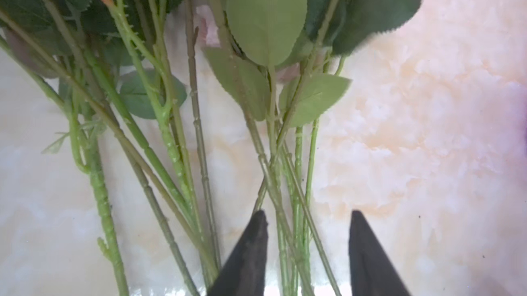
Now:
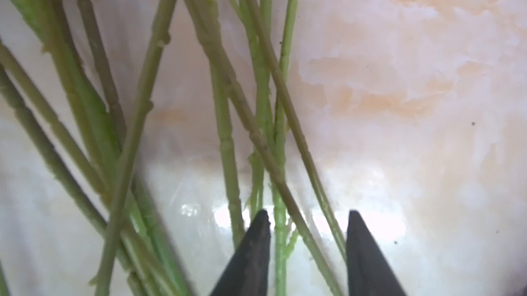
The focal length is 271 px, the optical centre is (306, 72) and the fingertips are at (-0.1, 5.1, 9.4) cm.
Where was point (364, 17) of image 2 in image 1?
[349, 159]
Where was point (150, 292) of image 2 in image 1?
out of view
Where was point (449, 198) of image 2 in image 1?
[411, 268]
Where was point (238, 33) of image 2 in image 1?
[283, 181]
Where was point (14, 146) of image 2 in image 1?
[144, 263]
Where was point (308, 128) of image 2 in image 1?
[321, 231]
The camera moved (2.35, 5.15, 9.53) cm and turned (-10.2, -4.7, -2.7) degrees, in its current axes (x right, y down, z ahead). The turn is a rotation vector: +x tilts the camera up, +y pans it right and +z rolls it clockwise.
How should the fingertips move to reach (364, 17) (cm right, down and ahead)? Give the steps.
Same point in image 1: (349, 159)
Lens distortion: small, but non-square pixels can throw off triangulation
Depth by eye ≈ 12.5 cm
Right of the camera = (x - centre x) × depth / focal length = (364 - 306) × 12.5 / 271 = 2.7 cm
Down from the camera = (y - centre y) × depth / focal length = (17 - 72) × 12.5 / 271 = -2.5 cm
Offset = (right, down, depth) - fingertips = (2.7, -2.5, 12.5) - (-0.1, 5.1, 9.4) = (2.8, -7.6, 3.1) cm
Would the fingertips close on that exact spot? no
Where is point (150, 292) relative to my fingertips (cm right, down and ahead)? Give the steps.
Same point in image 1: out of view, so can't triangulate
Depth by eye ≈ 11.7 cm
Right of the camera ≈ -6.7 cm
Down from the camera ≈ 8.9 cm
Offset = (right, down, depth) - fingertips = (-6.7, 8.9, 11.7) - (-0.1, 5.1, 9.4) = (-6.6, 3.8, 2.3) cm
Would the fingertips close on that exact spot? no
